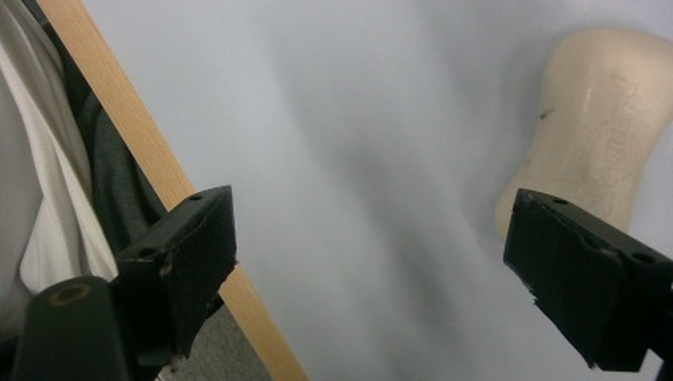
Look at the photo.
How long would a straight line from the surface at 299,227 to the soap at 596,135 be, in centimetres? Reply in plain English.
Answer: Looks like 13.3 cm.
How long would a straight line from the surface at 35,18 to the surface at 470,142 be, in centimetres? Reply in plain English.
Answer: Looks like 27.9 cm.
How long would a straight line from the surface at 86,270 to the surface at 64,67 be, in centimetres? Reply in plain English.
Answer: Looks like 13.9 cm.
